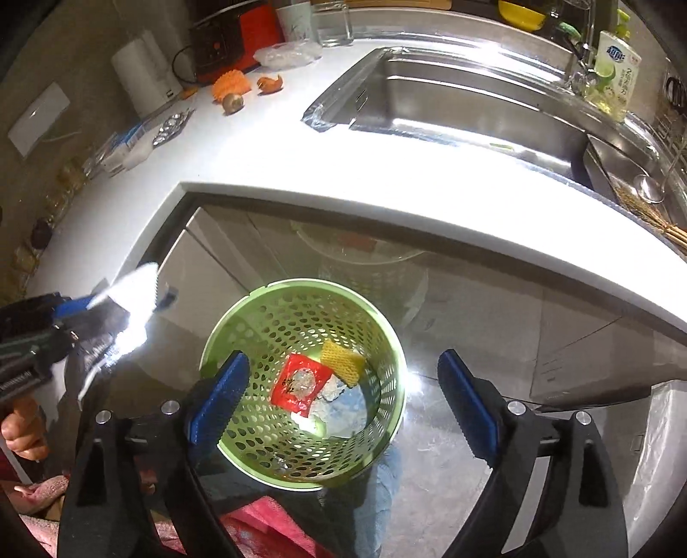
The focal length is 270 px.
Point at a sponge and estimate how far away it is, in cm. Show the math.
Position in the image: (347, 363)
Edge pixels: (321, 354), (360, 374)
Span in the image = √((360 - 321)² + (374 - 354)²) = 44 px
True span ≈ 8.8 cm
Depth = focal length × true span / span in the image = 270 × 8.8 / 44 = 54.0 cm
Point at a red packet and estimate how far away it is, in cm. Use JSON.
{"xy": [304, 376], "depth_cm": 49.6}
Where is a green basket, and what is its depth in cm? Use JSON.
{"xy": [282, 318], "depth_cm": 40.8}
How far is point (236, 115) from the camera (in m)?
0.30
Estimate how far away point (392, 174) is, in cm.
19.5
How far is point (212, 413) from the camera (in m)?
0.07
